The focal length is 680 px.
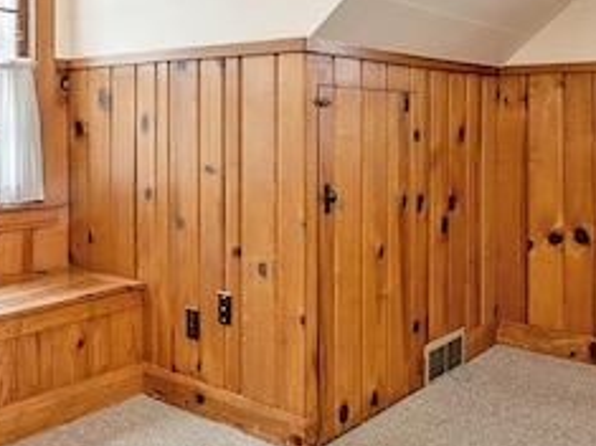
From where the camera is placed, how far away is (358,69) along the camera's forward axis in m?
2.71

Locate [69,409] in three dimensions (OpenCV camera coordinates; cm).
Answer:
(-93, 76, 291)

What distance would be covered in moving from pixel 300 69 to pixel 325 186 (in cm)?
45

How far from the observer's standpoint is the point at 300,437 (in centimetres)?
258

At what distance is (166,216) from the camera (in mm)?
3042

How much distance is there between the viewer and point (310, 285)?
2.56 metres

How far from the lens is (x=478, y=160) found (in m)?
3.56

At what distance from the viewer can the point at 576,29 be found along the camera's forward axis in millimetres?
3389

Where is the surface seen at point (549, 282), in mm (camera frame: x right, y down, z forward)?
(1348, 308, 3594)

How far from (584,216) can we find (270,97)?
1861 millimetres

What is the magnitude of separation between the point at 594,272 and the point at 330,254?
162 cm

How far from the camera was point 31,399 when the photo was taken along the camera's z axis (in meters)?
2.79

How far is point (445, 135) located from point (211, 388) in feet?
5.22

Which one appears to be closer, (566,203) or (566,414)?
(566,414)

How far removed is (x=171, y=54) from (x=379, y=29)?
36.0 inches

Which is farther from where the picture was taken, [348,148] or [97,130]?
[97,130]

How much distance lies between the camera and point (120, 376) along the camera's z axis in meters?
3.11

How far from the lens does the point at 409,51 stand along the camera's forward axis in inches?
117

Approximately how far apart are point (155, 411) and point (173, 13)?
5.61ft

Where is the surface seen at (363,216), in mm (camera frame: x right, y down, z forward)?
(279, -34, 2786)
